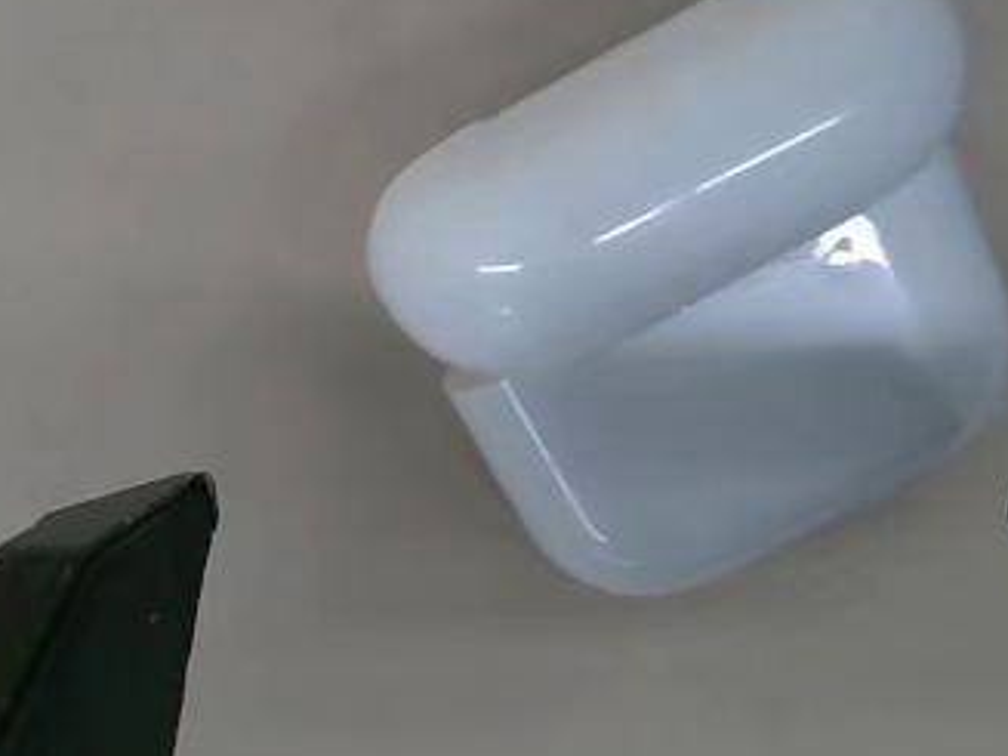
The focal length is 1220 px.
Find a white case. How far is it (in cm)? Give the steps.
Position in the image: (701, 316)
Opposite edges: (468, 426), (949, 161)
Span in pixels = √((949 - 468)² + (426 - 161)²) = 549 px
True span ≈ 4.6 cm
Distance = focal length · true span / span in pixels = 1220 · 4.6 / 549 = 10.2 cm
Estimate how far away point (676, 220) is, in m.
0.09
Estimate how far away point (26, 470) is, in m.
0.12
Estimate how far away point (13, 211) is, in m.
0.11
